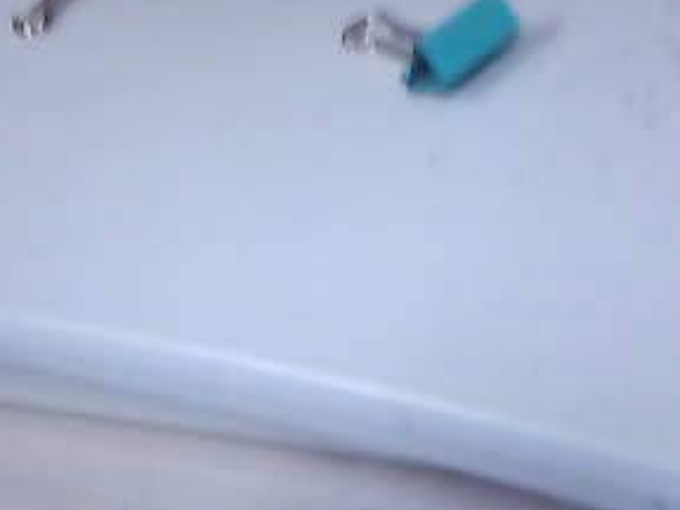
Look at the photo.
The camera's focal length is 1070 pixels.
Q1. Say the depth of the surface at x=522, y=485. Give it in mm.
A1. 179

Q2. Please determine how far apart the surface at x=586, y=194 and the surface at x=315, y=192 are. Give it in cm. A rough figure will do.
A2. 6

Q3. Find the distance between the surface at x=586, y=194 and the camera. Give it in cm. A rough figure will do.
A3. 21

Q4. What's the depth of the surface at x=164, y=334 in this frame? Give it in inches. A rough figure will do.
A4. 9

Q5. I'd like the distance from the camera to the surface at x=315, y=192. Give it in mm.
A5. 239

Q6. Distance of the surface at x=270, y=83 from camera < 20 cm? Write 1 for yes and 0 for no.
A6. 0

